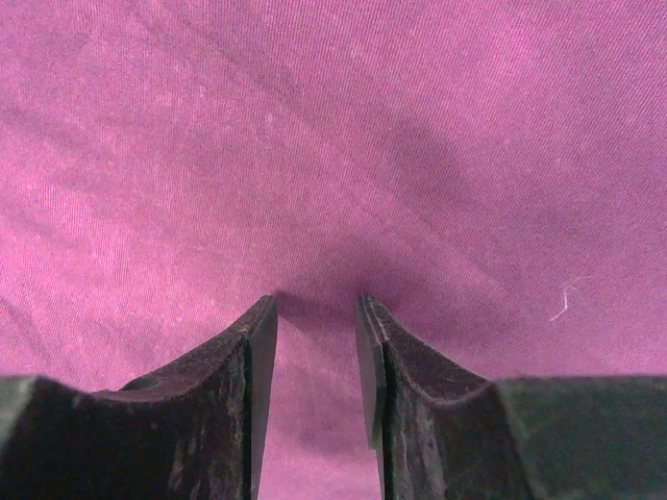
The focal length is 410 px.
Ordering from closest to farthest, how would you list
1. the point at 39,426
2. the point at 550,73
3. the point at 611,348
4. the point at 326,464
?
the point at 39,426 < the point at 550,73 < the point at 611,348 < the point at 326,464

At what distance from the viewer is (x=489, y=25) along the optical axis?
9.7cm

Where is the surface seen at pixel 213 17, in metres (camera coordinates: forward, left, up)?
(0.103, 0.031, 0.059)

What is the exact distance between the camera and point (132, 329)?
6.62 inches

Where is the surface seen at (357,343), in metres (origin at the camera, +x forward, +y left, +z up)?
(0.146, -0.008, -0.032)

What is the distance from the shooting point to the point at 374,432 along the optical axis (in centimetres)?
9.8

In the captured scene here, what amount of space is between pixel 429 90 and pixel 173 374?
0.090 meters

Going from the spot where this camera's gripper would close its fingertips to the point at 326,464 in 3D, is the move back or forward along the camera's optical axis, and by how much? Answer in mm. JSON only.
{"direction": "forward", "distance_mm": 51}

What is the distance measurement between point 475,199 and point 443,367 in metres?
0.058

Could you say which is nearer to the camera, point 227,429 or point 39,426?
point 39,426

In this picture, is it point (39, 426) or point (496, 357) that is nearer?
point (39, 426)

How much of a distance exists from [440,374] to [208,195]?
9.0cm

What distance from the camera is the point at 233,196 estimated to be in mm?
129

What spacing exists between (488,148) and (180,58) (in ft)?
0.284

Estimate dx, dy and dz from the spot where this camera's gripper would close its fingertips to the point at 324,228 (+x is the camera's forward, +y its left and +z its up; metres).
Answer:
(-0.018, -0.003, 0.026)

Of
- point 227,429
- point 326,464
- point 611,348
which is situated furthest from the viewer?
point 326,464

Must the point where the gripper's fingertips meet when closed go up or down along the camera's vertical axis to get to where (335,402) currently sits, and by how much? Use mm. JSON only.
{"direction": "down", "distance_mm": 47}

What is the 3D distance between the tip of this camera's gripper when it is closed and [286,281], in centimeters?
1.4

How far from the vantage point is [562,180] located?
115 mm

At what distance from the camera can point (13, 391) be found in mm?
34

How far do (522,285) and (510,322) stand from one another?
0.016 metres

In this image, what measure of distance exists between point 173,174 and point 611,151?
12.7cm

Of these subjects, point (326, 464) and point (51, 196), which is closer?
point (51, 196)

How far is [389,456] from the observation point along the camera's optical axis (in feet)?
0.249

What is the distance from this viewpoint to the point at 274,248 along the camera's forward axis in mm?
138

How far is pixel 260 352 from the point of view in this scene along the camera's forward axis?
0.363ft

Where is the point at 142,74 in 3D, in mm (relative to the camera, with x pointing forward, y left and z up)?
(112, 53, 49)
